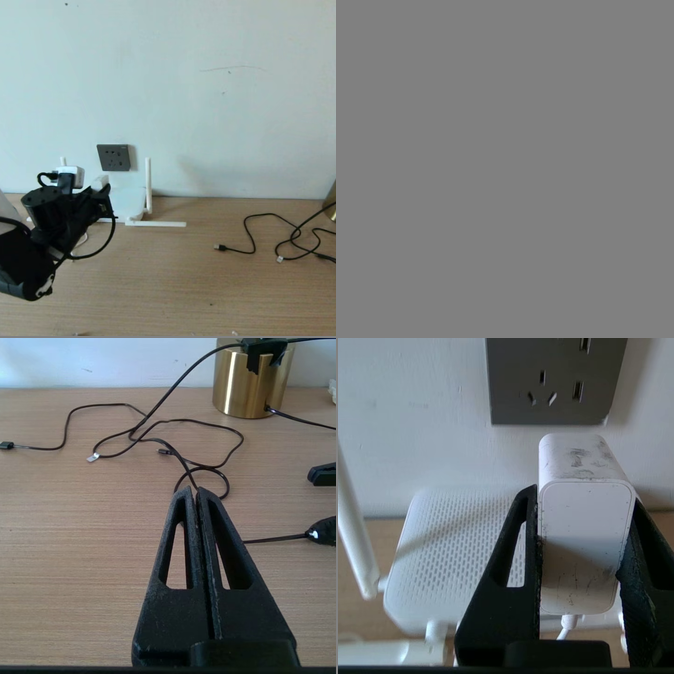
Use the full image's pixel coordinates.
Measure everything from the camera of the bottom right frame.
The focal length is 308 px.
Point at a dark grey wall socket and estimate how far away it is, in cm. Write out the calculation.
Pixel: (554, 382)
Opposite edges: (488, 382), (617, 382)
Apparent span = 617 - 488 = 129 px
True span ≈ 8.7 cm
Distance = focal length × true span / apparent span = 308 × 8.7 / 129 = 20.8 cm
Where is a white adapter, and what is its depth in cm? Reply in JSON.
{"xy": [584, 534], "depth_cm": 9.5}
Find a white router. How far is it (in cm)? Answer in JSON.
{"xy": [451, 558], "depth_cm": 22.4}
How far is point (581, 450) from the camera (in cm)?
10.3
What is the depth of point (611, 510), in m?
0.091
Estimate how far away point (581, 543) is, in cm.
9.7
